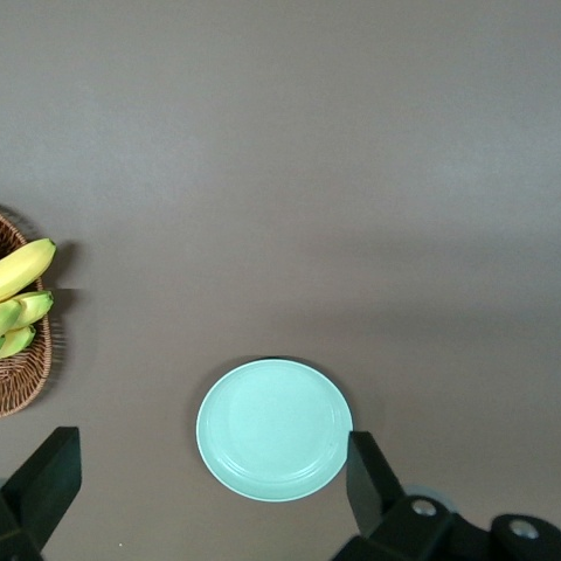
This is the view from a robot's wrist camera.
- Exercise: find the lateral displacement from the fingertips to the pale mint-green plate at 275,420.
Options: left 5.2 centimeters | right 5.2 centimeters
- right 5.2 centimeters
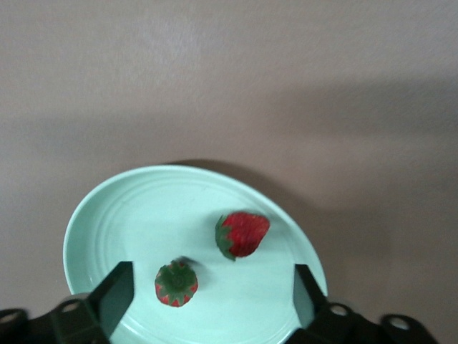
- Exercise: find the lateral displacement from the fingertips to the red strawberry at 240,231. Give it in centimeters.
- right 1.6 centimeters
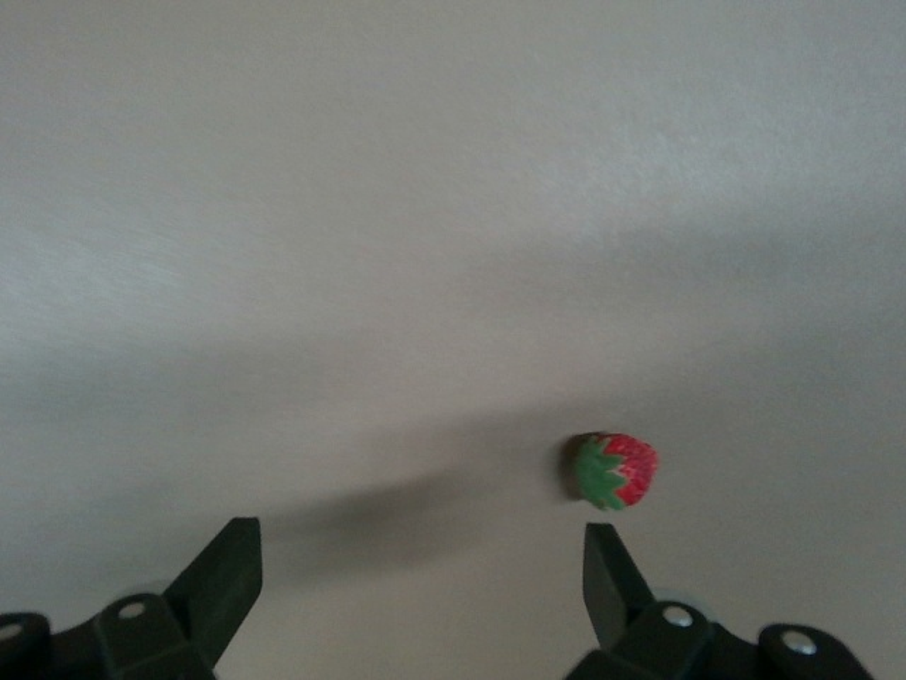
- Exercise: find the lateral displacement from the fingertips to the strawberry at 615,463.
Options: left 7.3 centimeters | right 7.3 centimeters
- right 7.3 centimeters
